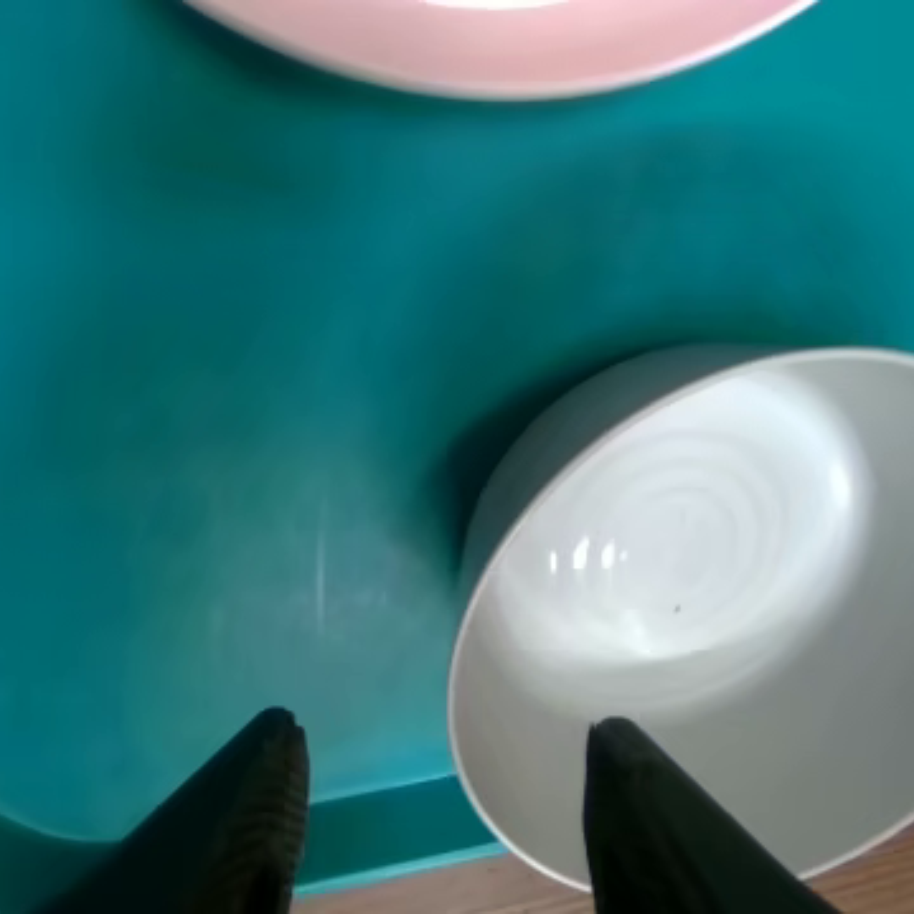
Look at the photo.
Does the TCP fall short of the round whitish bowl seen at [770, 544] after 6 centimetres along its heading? Yes
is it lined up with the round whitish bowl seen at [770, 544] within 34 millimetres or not No
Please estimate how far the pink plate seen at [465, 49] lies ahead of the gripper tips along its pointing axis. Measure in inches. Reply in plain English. The along-axis distance from the fingertips to the pink plate seen at [465, 49] works out to 3.1 inches.
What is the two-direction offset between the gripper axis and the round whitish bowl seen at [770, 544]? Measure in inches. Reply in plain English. Aligning the claw with the round whitish bowl seen at [770, 544] in the gripper frame takes 3.0 inches to the right and 1.3 inches down.
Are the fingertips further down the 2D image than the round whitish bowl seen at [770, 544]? Yes.
